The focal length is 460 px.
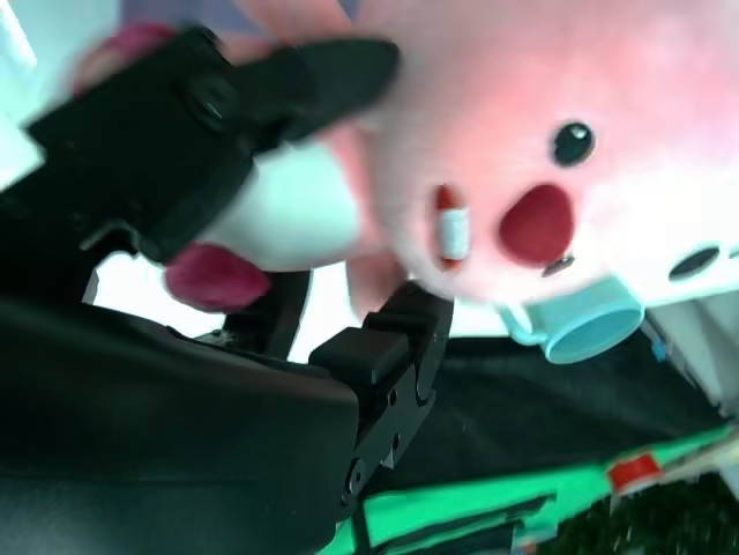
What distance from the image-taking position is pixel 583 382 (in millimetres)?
821

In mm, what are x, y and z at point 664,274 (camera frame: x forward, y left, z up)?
(511, -330, 7)

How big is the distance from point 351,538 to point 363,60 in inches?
26.00

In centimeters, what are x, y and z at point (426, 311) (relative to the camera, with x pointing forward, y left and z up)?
(13.0, -1.5, -0.9)

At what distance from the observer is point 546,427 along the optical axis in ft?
2.54

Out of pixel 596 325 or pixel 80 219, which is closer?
pixel 80 219

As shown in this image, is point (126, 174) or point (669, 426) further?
point (669, 426)

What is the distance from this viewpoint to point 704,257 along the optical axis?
50.6 cm

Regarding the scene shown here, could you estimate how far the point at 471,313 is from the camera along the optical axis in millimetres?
471

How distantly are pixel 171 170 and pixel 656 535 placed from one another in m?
4.68

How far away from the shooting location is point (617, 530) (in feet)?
11.91

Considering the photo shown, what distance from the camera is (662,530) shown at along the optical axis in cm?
360.5

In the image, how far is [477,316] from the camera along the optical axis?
1.570 ft

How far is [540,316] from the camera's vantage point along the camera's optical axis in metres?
0.34

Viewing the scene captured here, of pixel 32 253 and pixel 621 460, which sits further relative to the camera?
pixel 621 460

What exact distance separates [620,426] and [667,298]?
13.21 inches

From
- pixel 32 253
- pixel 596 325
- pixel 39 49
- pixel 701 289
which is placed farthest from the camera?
pixel 701 289

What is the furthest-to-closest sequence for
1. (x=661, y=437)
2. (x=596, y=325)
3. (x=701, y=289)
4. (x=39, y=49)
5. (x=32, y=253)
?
(x=661, y=437), (x=701, y=289), (x=596, y=325), (x=39, y=49), (x=32, y=253)

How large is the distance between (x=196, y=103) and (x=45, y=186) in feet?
0.08

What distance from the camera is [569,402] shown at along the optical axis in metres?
0.80

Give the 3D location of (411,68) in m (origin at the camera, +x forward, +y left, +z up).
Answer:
(0.091, -0.008, 0.043)

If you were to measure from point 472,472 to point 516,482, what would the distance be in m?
0.10

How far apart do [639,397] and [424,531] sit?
1.492ft
